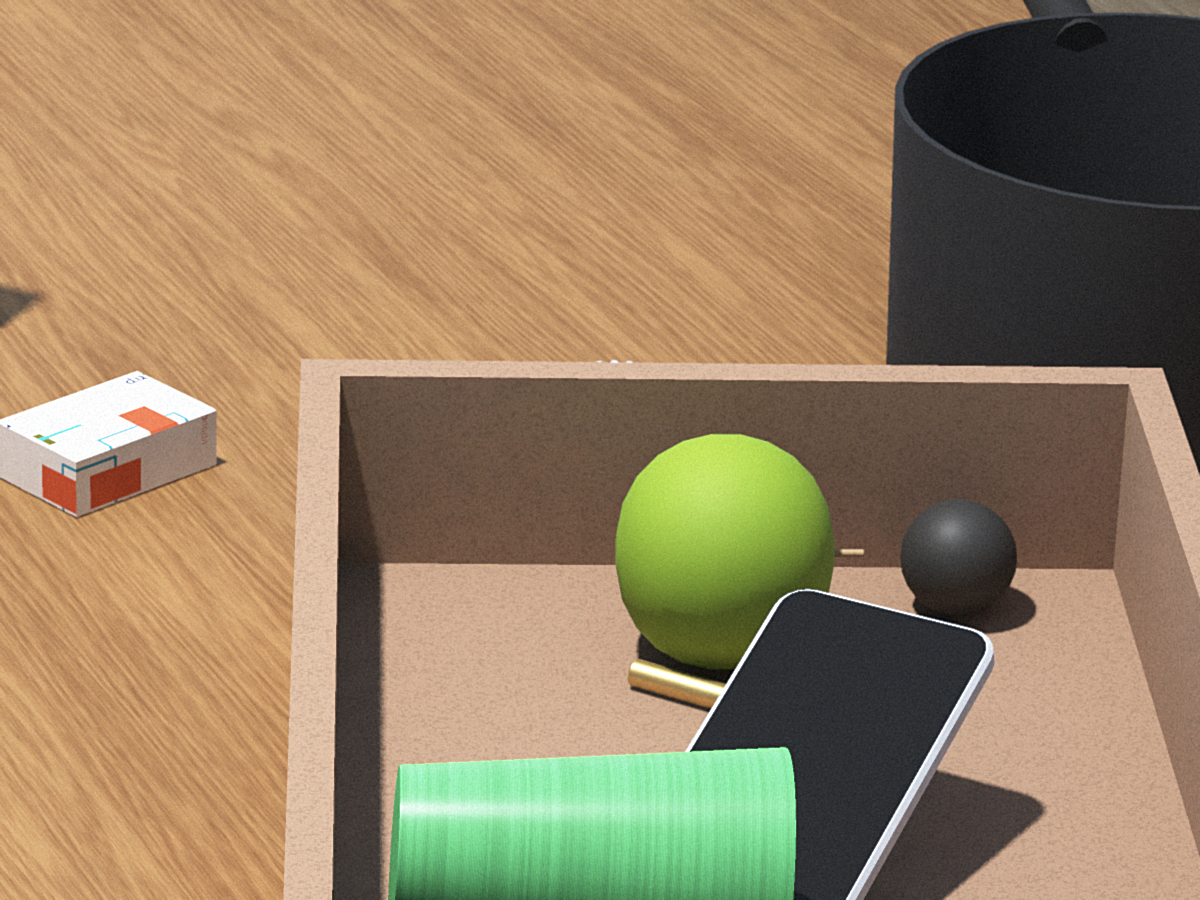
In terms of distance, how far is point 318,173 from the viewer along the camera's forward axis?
205.0cm

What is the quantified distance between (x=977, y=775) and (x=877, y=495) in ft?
0.502

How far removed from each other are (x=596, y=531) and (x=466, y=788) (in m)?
0.313

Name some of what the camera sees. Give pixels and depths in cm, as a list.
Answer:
- ball (958, 557): 167.3 cm

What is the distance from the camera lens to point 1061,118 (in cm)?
193.2

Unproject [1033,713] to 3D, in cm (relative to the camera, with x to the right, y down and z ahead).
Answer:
(14.4, 8.8, 163.4)

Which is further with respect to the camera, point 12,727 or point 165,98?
point 165,98

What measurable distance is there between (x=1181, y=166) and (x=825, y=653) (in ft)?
1.488

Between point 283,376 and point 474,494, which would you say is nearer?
point 474,494

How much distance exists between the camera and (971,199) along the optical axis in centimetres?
177.7

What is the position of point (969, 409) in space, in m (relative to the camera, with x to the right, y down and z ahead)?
(0.128, -0.014, 1.703)

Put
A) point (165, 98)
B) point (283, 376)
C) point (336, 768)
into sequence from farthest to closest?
point (165, 98)
point (283, 376)
point (336, 768)

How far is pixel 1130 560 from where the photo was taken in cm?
169.5

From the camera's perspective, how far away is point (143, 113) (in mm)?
2105

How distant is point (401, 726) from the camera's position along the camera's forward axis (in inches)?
63.50

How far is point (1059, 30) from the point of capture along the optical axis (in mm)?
1916

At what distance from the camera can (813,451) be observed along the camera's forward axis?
1.708 m

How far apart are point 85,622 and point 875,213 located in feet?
1.576
